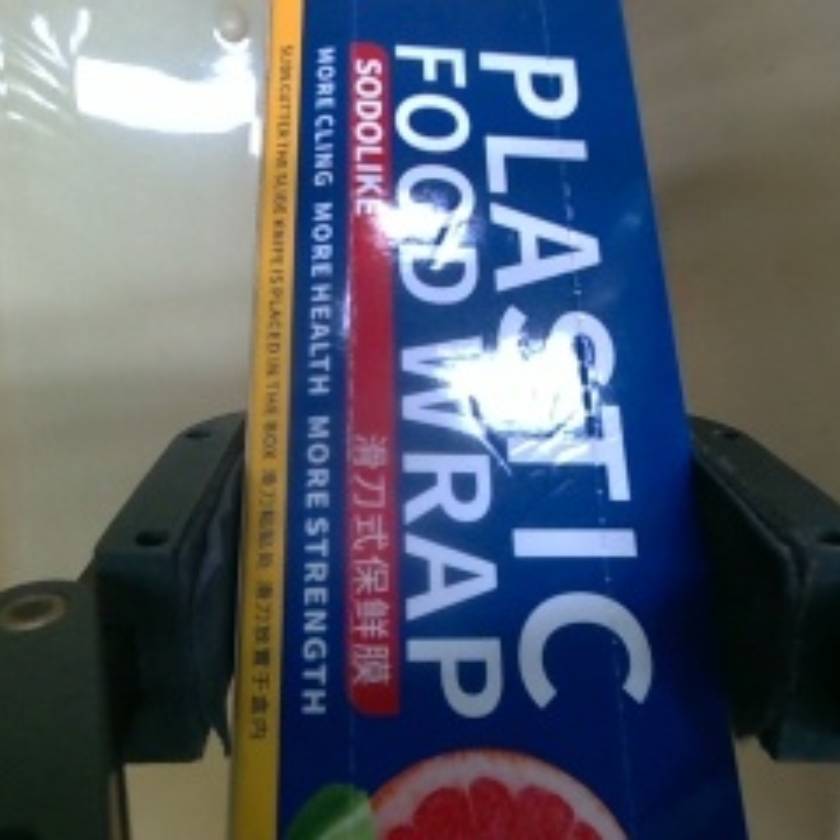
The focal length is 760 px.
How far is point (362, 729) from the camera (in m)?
0.07
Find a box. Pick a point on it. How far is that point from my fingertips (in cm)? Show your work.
Where the fingertips would meet: at (447, 463), depth ≈ 11.2 cm
Box: at (477, 698), depth ≈ 7.2 cm
Forward = object depth - fingertip depth = 7.2 - 11.2 = -4.0 cm
Right of the fingertips ≈ -0.1 cm
Down from the fingertips ≈ 2.0 cm
Straight-line distance = √(forward² + right² + down²) = √((-4.0)² + (-0.1)² + 2.0²) = 4.5 cm
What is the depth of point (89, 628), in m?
0.06
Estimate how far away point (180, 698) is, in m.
0.07
